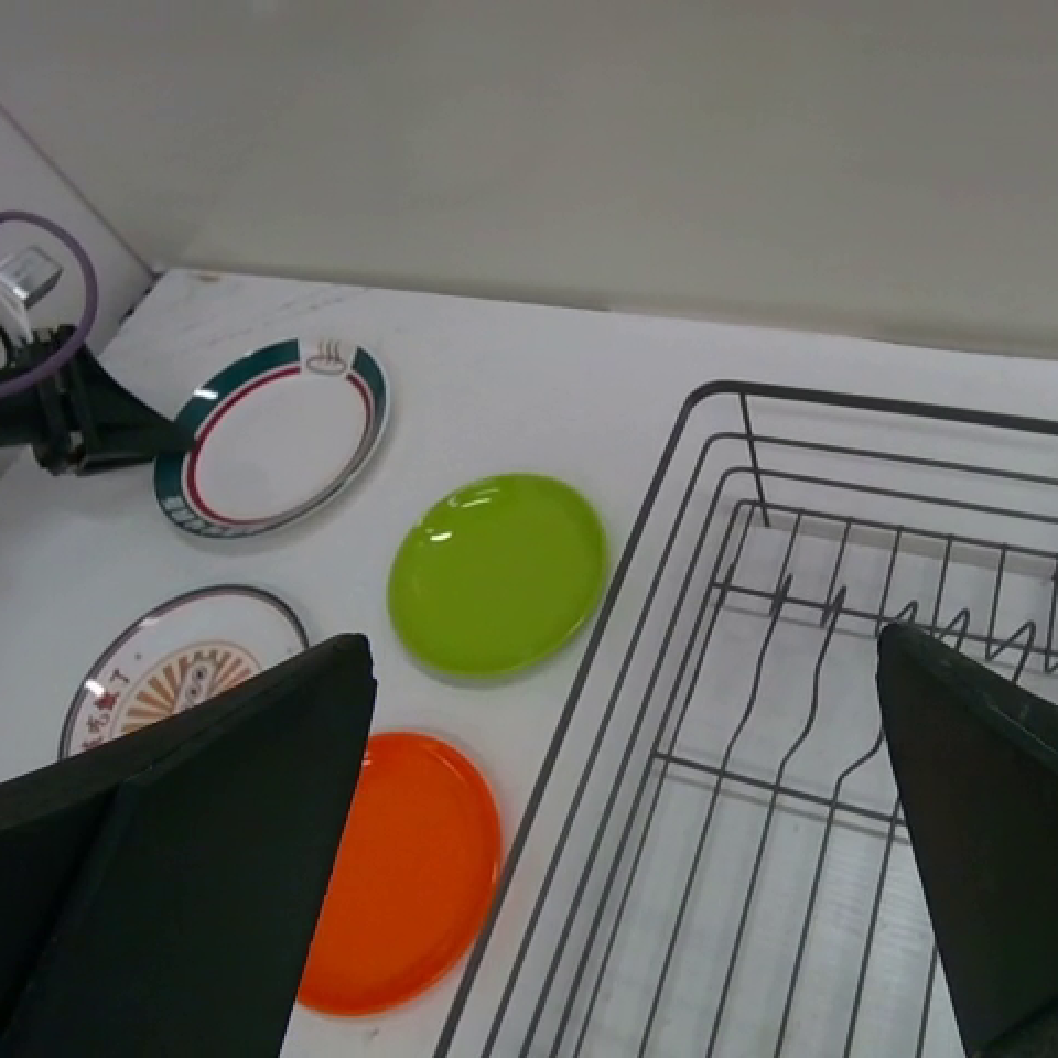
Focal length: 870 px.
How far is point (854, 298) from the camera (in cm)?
61.2
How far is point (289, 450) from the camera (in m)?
0.693
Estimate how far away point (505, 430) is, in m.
0.656
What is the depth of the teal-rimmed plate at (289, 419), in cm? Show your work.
Actual size ≈ 19.8 cm
Opposite edges: (157, 495), (383, 382)
Size in pixels = √((383 − 157)² + (495 − 382)²) = 253 px
Distance = focal length × actual size ÷ size in pixels = 870 × 19.8 ÷ 253 = 68.1 cm
